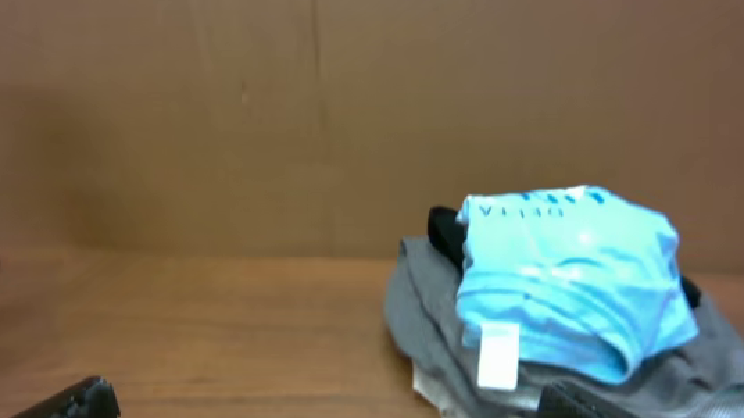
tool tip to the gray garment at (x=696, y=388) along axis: 183 millimeters
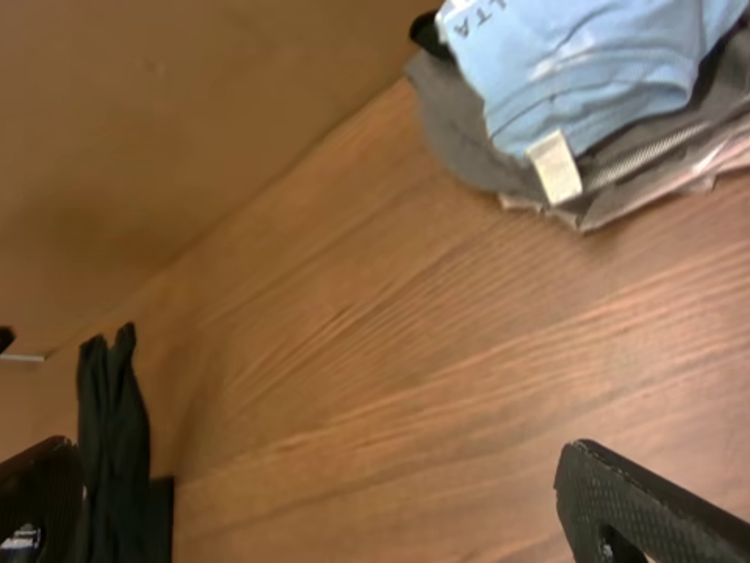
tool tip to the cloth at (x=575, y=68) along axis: 317 millimeters
